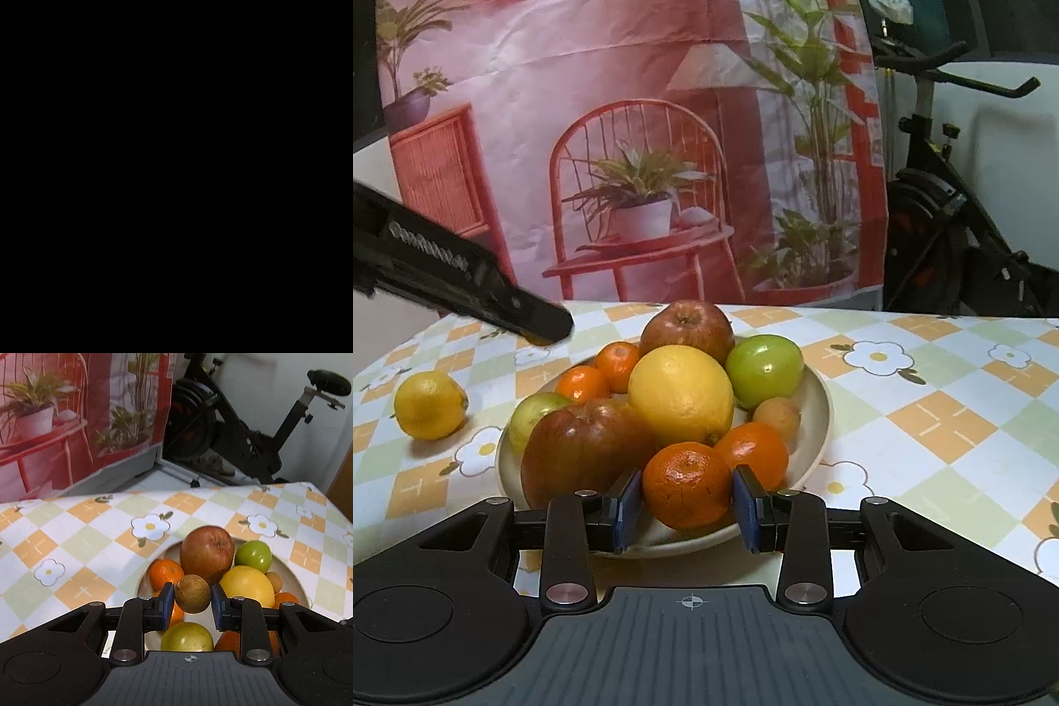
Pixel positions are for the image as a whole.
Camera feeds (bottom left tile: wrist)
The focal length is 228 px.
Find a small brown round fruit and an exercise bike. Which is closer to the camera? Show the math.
Small brown round fruit: pixel (192, 593), depth ≈ 14.0 cm
Exercise bike: pixel (244, 430), depth ≈ 89.4 cm
Comparison: 14.0 < 89.4
Closer: small brown round fruit
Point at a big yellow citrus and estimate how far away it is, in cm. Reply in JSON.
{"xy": [246, 586], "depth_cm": 20.2}
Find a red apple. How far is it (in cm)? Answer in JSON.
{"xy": [207, 554], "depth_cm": 22.9}
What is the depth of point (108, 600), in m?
0.23
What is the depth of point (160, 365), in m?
0.82
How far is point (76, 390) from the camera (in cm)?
58.4
